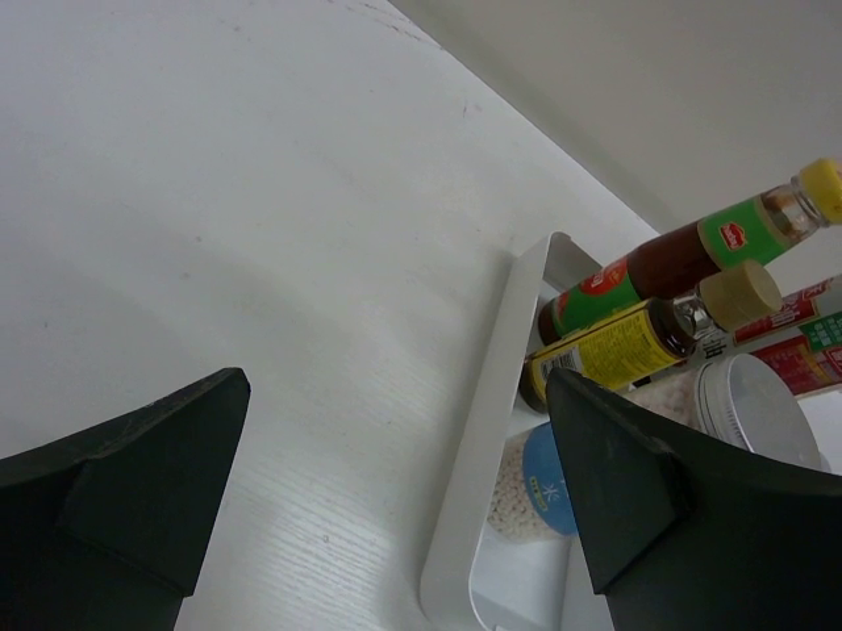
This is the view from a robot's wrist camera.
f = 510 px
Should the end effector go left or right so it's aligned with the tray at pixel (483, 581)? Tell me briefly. Right, as far as I can tell.
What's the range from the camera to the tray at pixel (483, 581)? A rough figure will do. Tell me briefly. Roughly 0.27 meters from the viewpoint.
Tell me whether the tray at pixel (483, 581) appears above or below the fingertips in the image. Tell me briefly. The tray at pixel (483, 581) appears below the fingertips in the image.
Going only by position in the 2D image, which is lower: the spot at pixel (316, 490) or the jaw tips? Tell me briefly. The spot at pixel (316, 490) is lower in the 2D image.
